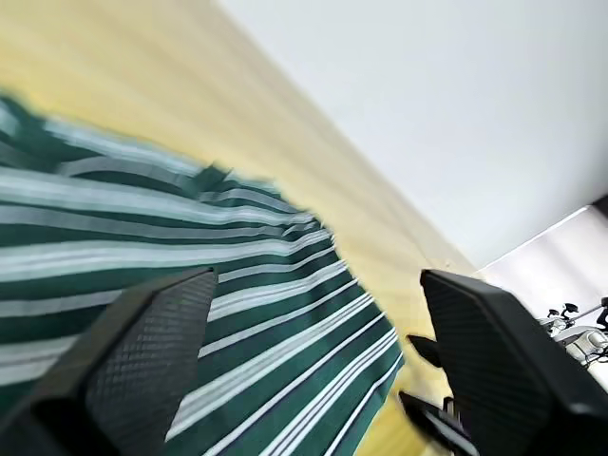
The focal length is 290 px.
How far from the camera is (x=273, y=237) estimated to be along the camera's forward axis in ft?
0.865

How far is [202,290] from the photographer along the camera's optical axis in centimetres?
8.9

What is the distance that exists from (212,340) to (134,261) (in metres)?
0.057

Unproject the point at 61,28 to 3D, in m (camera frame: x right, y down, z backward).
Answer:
(-0.173, -0.153, -0.195)

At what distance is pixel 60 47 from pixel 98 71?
2.4 centimetres

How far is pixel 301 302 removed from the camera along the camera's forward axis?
24.2cm

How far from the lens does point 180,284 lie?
0.246ft

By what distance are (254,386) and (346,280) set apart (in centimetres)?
18.4

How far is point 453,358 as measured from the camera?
0.258 ft

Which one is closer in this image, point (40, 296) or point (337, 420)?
point (40, 296)

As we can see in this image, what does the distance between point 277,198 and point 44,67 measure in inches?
7.89

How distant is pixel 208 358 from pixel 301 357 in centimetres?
7.6

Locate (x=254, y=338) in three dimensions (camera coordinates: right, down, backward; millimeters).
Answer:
(-34, 57, -179)

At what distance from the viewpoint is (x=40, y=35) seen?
176mm

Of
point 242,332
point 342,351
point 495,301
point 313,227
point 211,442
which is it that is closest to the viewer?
point 495,301

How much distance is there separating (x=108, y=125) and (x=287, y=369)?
7.58 inches

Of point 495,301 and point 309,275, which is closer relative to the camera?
point 495,301

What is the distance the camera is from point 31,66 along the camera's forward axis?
0.521 feet

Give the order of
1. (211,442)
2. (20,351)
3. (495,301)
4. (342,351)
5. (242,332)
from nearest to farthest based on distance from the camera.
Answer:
(495,301) < (20,351) < (211,442) < (242,332) < (342,351)

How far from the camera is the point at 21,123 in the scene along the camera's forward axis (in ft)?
0.447

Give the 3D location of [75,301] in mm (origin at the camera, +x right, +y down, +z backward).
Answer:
(-93, 22, -114)

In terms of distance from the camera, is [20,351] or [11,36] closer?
[20,351]

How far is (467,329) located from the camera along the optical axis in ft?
0.230
